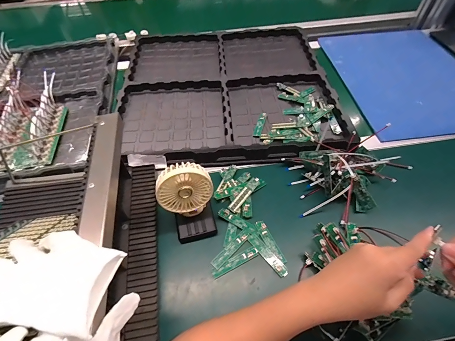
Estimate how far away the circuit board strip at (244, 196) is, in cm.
49.9
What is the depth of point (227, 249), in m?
0.443
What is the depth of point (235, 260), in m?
0.430
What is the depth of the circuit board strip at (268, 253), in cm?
43.6
